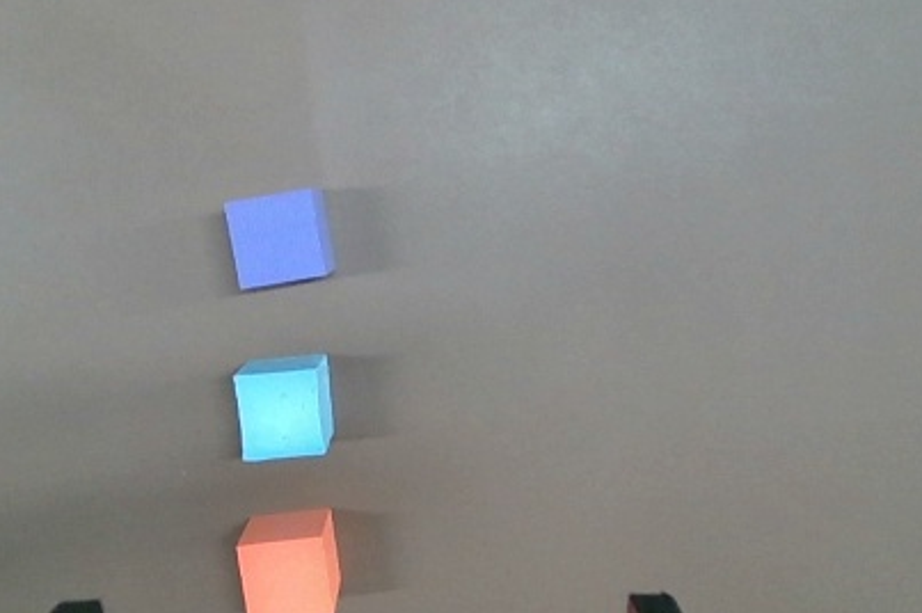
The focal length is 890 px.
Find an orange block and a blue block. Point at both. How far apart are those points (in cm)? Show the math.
Orange block: at (287, 550), depth ≈ 62.5 cm
Blue block: at (287, 412), depth ≈ 60.4 cm
Difference in the image plane ≈ 10.0 cm
Depth difference = 62.5 − 60.4 = 2.1 cm
Distance = √(difference in the image plane² + depth difference²) = √(10.0² + 2.1²) = 10.2 cm
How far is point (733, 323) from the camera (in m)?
0.659
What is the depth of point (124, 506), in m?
0.681
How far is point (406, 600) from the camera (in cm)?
68.8
